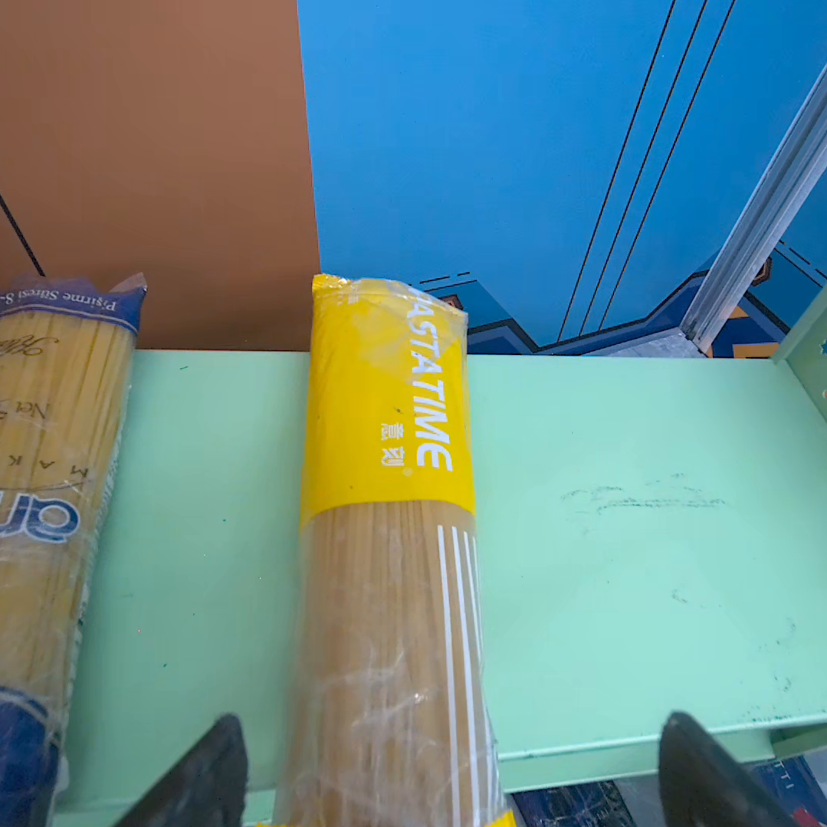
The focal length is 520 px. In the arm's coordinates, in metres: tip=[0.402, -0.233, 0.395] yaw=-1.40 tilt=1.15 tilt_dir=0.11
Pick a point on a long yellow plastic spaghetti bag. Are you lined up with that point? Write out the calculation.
Long yellow plastic spaghetti bag: pixel (386, 415)
Going straight down, the gripper lands at: (420, 799)
Offset right in the image ≈ -0.020 m
Offset up in the image ≈ 0.133 m
Image right, in the arm's axes = (cos(yaw), sin(yaw)) = (cos(-1.40), sin(-1.40)) = (0.170, -0.985)
Image up, in the arm's axes = (-sin(yaw), cos(yaw)) = (0.985, 0.170)
Move = offset right · image right + offset up · image up = -0.020 · (0.170, -0.985) + 0.133 · (0.985, 0.170) = (0.128, 0.042) m
Goal = tip + move = (0.402, -0.233) + (0.128, 0.042) = (0.530, -0.191) m
Distance to move = √(0.128² + 0.042²) = 0.135 m
Lined up (within 0.02 m)? 0.135 ≥ 0.02, so no
